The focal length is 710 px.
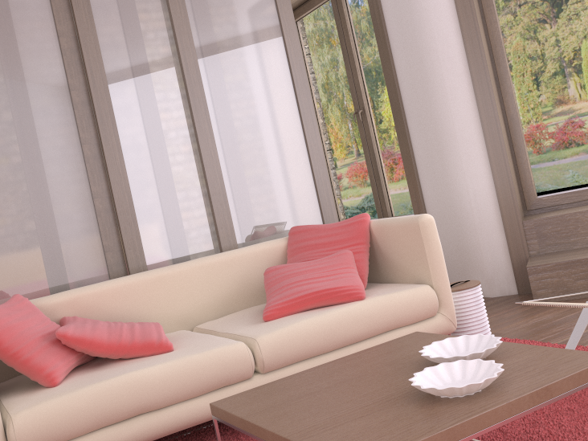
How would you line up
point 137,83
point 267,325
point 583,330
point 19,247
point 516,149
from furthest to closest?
point 516,149
point 137,83
point 19,247
point 267,325
point 583,330

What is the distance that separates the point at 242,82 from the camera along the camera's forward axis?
4.21 m

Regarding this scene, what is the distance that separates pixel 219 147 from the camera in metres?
4.11

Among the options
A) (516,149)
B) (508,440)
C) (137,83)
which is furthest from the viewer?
(516,149)

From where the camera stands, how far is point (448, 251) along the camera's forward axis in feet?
17.2

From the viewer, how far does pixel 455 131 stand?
493 centimetres

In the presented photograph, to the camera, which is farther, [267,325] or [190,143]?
[190,143]

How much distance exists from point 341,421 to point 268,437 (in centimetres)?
21

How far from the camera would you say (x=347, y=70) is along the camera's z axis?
6.41m

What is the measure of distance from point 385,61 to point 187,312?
106 inches

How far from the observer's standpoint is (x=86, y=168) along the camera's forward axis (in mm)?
3826

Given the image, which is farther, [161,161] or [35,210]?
[161,161]

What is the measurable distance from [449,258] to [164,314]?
2439 millimetres

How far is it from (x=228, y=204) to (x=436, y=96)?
5.99 ft

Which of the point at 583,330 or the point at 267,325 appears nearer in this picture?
the point at 583,330

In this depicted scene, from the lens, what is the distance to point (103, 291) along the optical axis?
3481 millimetres

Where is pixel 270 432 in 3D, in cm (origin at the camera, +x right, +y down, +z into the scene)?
(-6, 56, 190)

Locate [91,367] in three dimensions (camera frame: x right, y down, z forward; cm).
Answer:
(-87, 63, 305)

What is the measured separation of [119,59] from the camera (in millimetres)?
3910

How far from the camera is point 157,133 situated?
3987 millimetres

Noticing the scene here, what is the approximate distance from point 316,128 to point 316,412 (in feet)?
8.78

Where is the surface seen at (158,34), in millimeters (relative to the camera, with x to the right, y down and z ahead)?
(-777, -1070, 4026)

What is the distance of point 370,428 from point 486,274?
3398 mm
